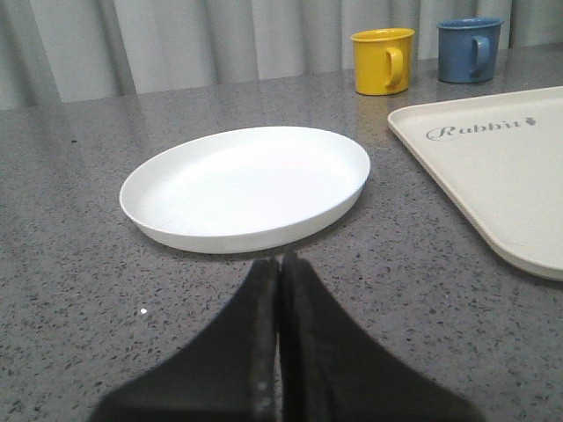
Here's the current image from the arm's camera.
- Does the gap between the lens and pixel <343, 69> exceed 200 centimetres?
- No.
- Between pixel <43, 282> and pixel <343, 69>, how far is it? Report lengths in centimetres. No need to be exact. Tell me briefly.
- The vector from pixel <343, 69> to pixel <43, 282> has a length of 58 centimetres.
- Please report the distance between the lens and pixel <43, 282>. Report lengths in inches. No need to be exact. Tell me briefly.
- The camera sees pixel <43, 282> at a depth of 10 inches.
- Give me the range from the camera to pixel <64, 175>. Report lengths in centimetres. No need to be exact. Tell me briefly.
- Pixel <64, 175> is at a depth of 41 centimetres.
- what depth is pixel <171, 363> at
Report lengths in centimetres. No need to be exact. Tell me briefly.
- The z-distance from the camera to pixel <171, 363> is 7 centimetres.
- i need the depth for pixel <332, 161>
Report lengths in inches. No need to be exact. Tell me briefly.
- The camera sees pixel <332, 161> at a depth of 14 inches.
